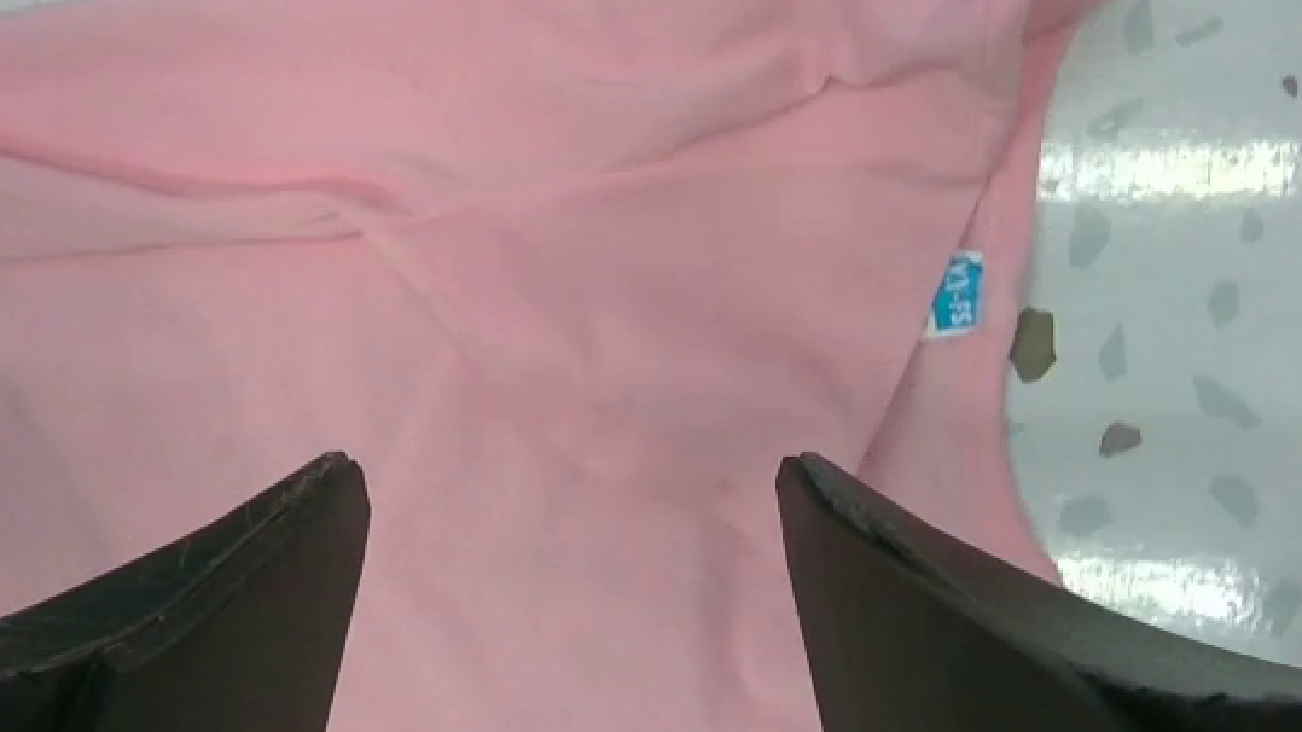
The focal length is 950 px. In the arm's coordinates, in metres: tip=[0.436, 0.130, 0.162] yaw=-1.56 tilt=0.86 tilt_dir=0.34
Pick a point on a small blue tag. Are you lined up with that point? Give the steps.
Small blue tag: at (957, 303)
Spot straight below the gripper: (746, 383)
Offset right in the picture ≈ 0.060 m
Offset up in the picture ≈ 0.025 m
Picture right, in the arm's axes = (cos(yaw), sin(yaw)) = (cos(-1.56), sin(-1.56)) = (0.011, -1.000)
Picture up, in the arm's axes = (-sin(yaw), cos(yaw)) = (1.000, 0.011)
Move = offset right × picture right + offset up × picture up = 0.060 × (0.011, -1.000) + 0.025 × (1.000, 0.011) = (0.026, -0.060) m
Goal = tip + move = (0.436, 0.130) + (0.026, -0.060) = (0.462, 0.070) m
Length of the move = √(0.026² + (-0.060)²) = 0.065 m
Lined up (within 0.02 m)? 0.065 ≥ 0.02, so no
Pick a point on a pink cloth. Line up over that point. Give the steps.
Pink cloth: at (566, 223)
Spot straight below the gripper: (746, 383)
Offset right in the picture ≈ -0.057 m
Offset up in the picture ≈ 0.049 m
Picture right, in the arm's axes = (cos(yaw), sin(yaw)) = (cos(-1.56), sin(-1.56)) = (0.011, -1.000)
Picture up, in the arm's axes = (-sin(yaw), cos(yaw)) = (1.000, 0.011)
Move = offset right × picture right + offset up × picture up = -0.057 × (0.011, -1.000) + 0.049 × (1.000, 0.011) = (0.048, 0.058) m
Goal = tip + move = (0.436, 0.130) + (0.048, 0.058) = (0.484, 0.188) m
Length of the move = √(0.048² + 0.058²) = 0.075 m
Lined up before the move (within 0.02 m)? 0.075 ≥ 0.02, so no
